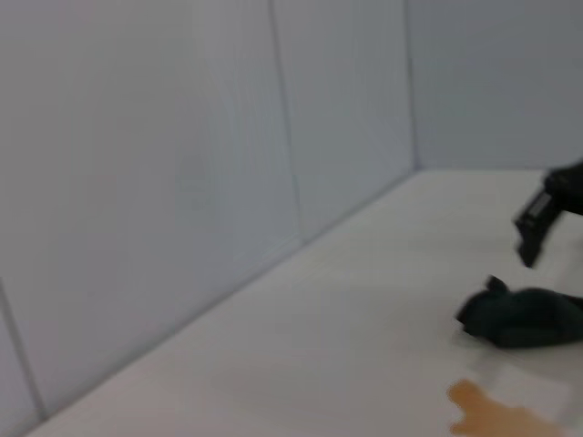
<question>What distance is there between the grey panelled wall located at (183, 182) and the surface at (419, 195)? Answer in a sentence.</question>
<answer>The actual distance between the grey panelled wall located at (183, 182) and the surface at (419, 195) is close to 46 centimetres.</answer>
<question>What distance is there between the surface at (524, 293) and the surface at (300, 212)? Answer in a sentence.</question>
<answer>The actual distance between the surface at (524, 293) and the surface at (300, 212) is close to 34 centimetres.</answer>
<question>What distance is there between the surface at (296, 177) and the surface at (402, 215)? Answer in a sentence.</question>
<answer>The actual distance between the surface at (296, 177) and the surface at (402, 215) is close to 19 centimetres.</answer>
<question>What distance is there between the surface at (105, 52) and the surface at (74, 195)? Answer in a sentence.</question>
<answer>The actual distance between the surface at (105, 52) and the surface at (74, 195) is close to 13 centimetres.</answer>
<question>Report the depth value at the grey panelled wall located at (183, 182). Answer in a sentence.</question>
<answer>Measured from the camera, the grey panelled wall located at (183, 182) is 59 centimetres away.</answer>
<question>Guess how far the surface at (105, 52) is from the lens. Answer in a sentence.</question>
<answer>The estimated depth of the surface at (105, 52) from the camera is 50 centimetres.</answer>
